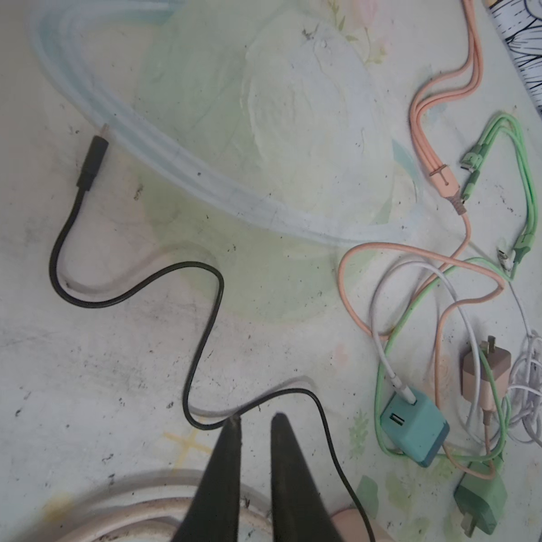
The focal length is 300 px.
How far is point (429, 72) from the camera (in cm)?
26.2
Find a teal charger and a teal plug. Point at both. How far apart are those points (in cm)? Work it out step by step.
Teal charger: at (414, 426), depth ≈ 23.2 cm
Teal plug: at (481, 495), depth ≈ 29.9 cm
Gap in the image plane ≈ 14.0 cm
Depth gap = 29.9 - 23.2 = 6.7 cm
Straight-line distance = √(gap in the image plane² + depth gap²) = √(14.0² + 6.7²) = 15.5 cm
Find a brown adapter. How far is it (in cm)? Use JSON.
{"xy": [499, 358], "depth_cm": 29.1}
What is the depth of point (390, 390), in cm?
25.7
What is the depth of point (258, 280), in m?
0.190
